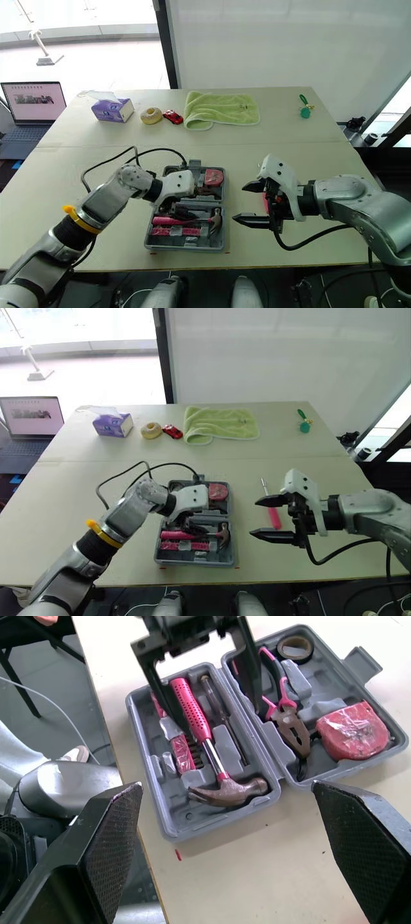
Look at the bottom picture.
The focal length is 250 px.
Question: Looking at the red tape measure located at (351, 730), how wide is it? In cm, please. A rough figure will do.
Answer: That'd be about 6 centimeters.

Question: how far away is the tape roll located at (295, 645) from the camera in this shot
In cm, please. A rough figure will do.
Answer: It's about 32 centimeters away.

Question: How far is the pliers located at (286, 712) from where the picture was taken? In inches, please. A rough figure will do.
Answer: Depth: 11 inches.

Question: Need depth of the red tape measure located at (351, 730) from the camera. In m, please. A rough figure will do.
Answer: 0.24 meters or so.

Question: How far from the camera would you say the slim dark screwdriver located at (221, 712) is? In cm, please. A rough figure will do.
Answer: Roughly 29 centimeters from the viewpoint.

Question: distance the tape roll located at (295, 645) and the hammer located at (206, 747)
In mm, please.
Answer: About 182 millimeters.

